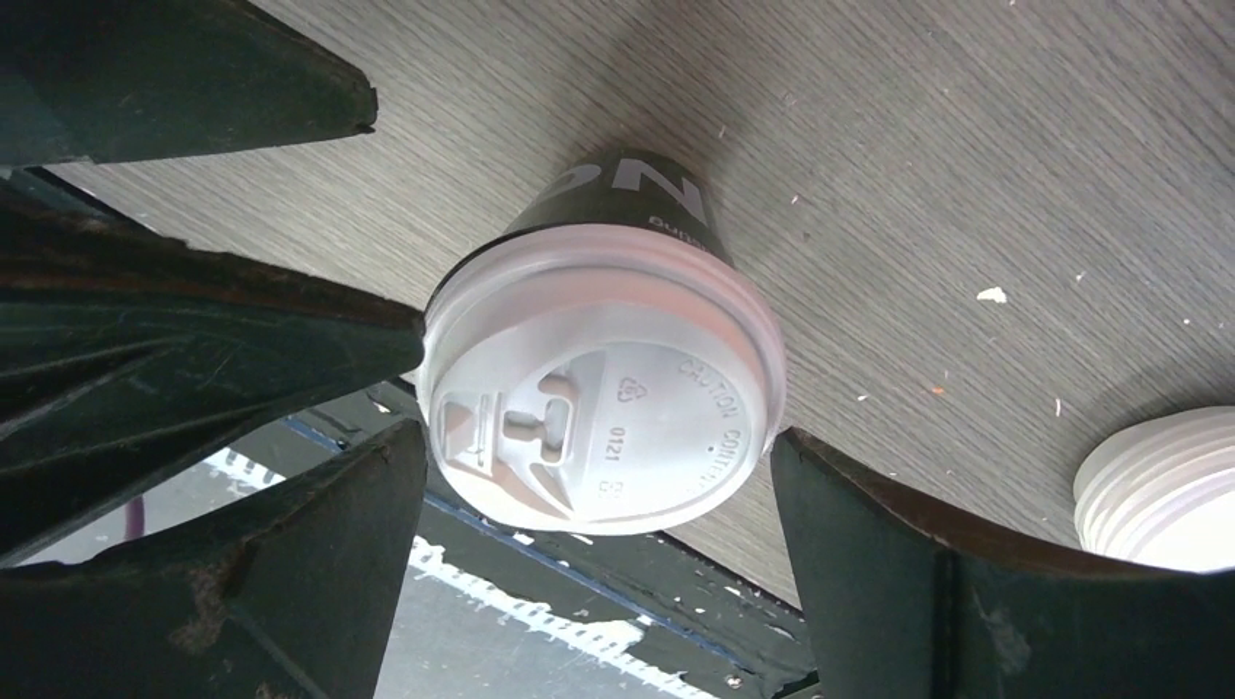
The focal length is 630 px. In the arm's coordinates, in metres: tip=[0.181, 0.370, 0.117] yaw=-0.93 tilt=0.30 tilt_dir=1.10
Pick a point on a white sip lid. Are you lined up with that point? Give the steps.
White sip lid: pixel (602, 370)
Going straight down, the gripper lands at: (597, 433)
Error right in the picture ≈ 0.003 m
Error up in the picture ≈ 0.022 m
Picture right, in the arm's axes = (cos(yaw), sin(yaw)) = (cos(-0.93), sin(-0.93)) = (0.598, -0.802)
Picture up, in the arm's axes = (-sin(yaw), cos(yaw)) = (0.802, 0.598)
Move = error right * picture right + error up * picture up = 0.003 * (0.598, -0.802) + 0.022 * (0.802, 0.598) = (0.019, 0.011) m
New position = tip + move = (0.181, 0.370) + (0.019, 0.011) = (0.200, 0.381) m
Distance to move = sqrt(0.019^2 + 0.011^2) = 0.022 m
Lined up (within 0.02 m)? 0.022 >= 0.02, so no
